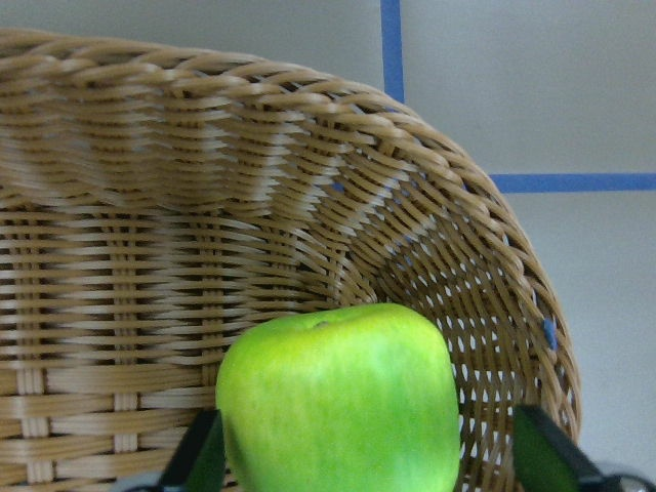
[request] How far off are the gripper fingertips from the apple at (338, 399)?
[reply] The fingertips are 0.017 m from the apple at (338, 399).
